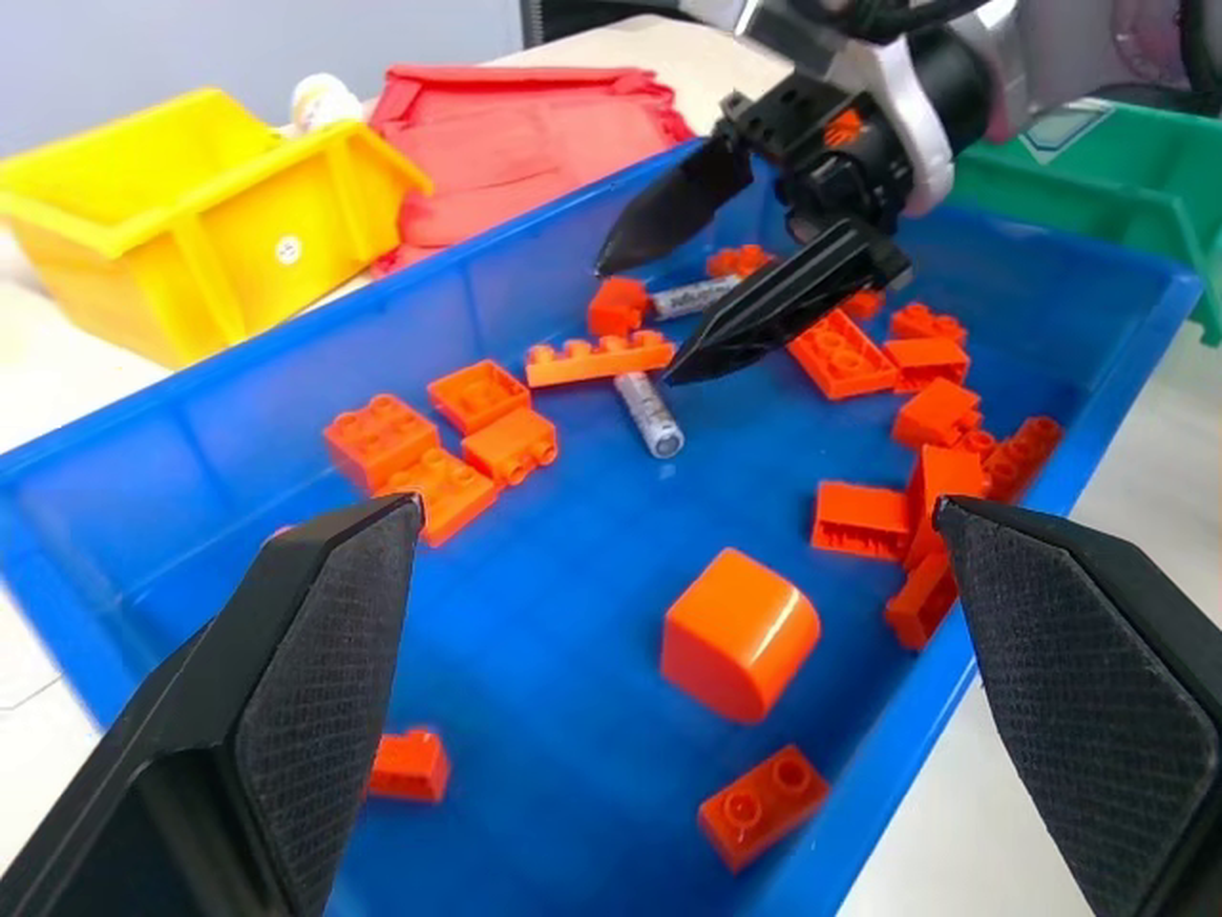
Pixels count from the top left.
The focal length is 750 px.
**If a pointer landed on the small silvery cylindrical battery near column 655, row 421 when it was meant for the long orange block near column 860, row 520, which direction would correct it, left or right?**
right

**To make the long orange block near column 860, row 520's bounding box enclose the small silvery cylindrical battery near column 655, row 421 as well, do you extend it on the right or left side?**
left

